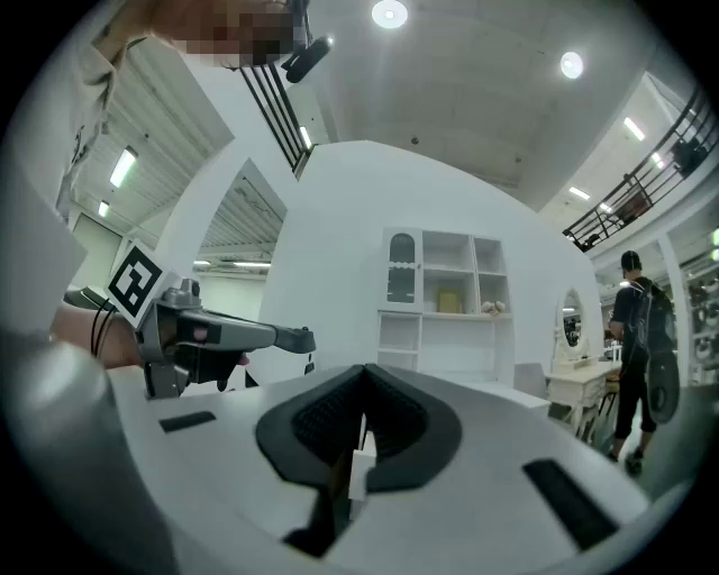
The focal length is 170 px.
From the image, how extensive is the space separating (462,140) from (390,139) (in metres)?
1.769

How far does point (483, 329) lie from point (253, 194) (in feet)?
9.731

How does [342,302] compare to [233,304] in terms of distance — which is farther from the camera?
[233,304]

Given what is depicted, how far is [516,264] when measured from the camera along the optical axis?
1.249 meters

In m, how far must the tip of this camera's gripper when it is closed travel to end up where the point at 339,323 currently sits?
1.288

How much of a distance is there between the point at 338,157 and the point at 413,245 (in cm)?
183.8

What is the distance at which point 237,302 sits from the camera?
3982mm

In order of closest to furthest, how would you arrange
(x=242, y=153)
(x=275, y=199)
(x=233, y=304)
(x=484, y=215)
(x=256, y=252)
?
(x=242, y=153)
(x=484, y=215)
(x=275, y=199)
(x=256, y=252)
(x=233, y=304)

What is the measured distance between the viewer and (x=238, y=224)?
8.349ft

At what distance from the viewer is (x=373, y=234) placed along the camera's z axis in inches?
60.75

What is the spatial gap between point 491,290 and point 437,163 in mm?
1667

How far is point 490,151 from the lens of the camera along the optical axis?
295.1 cm

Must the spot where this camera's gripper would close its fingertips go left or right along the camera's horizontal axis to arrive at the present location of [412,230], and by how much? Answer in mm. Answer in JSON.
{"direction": "right", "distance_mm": 384}

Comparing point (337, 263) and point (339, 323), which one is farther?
point (337, 263)

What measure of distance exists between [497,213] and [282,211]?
7.898 feet

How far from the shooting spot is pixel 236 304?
397.4 cm

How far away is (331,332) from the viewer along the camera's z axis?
134.3 cm

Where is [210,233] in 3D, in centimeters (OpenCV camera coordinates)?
(-326.9, -112.2, 284.5)

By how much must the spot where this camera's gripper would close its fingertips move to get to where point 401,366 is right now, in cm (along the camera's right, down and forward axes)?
(30.0, 56.2, 108.2)

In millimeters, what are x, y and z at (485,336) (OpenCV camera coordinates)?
(985, 410, 1153)

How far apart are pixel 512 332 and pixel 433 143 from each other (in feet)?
14.897

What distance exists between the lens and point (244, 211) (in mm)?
2210

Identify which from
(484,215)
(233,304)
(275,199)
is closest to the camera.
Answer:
(484,215)

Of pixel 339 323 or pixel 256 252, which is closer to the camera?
pixel 339 323

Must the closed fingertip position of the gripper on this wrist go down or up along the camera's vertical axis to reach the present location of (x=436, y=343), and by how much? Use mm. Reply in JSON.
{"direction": "down", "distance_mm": 393}

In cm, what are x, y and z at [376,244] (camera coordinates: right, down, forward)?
(12.9, -37.0, 150.6)

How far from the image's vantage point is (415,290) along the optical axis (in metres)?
1.088
